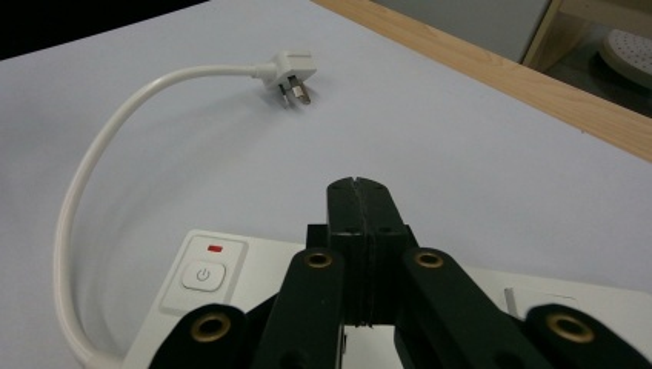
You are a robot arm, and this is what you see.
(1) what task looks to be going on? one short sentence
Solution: The gripper seems to be about to handle the power strip or its plug.
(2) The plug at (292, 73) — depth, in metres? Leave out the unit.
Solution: 0.249
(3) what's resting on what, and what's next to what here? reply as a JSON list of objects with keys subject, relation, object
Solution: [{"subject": "white plug", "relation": "on", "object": "table"}, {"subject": "white power strip", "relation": "on", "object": "table"}, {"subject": "power button", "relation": "on", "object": "white power strip"}, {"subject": "red indicator", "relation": "next to", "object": "power button"}]
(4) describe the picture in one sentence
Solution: A black gripper with closed jaws is over a white power strip on a pale tabletop with a wooden edge, with the strip's cord curving round to a white three-pin plug.
